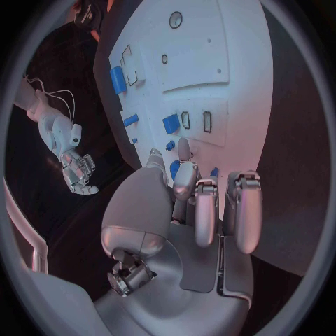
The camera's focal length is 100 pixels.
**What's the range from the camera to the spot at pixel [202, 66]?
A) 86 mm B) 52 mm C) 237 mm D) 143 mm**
A

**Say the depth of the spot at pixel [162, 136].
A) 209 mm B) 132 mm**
A

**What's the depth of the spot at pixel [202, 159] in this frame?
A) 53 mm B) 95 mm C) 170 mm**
C

